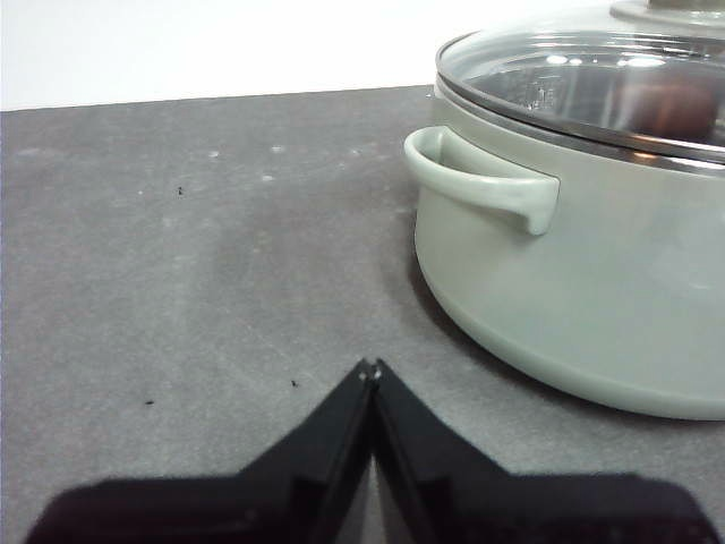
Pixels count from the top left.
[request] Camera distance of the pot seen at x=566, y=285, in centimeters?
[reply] 21.4 cm
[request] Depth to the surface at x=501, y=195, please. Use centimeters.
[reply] 19.4 cm
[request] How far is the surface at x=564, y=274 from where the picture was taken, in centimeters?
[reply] 21.2 cm
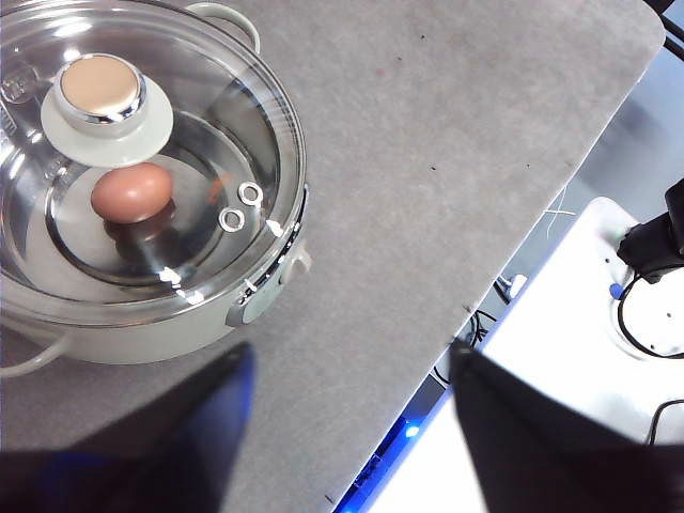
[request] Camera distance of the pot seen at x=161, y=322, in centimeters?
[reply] 28.7 cm
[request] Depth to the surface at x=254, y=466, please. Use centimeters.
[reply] 39.4 cm
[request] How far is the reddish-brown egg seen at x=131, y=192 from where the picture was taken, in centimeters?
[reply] 35.1 cm
